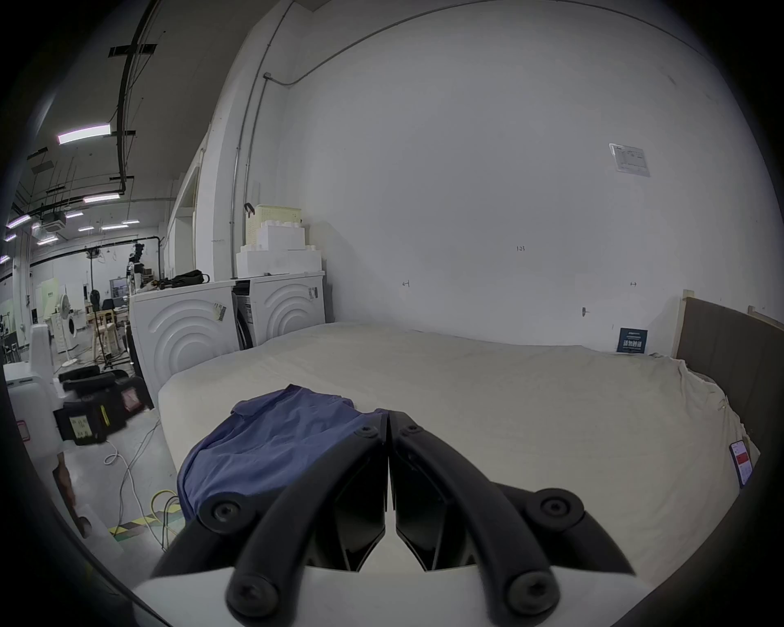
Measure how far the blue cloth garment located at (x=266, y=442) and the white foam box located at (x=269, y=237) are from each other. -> 118.3 centimeters
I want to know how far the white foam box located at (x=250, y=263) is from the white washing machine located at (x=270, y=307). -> 27.8 centimeters
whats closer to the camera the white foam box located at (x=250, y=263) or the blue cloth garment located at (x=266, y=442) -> The blue cloth garment
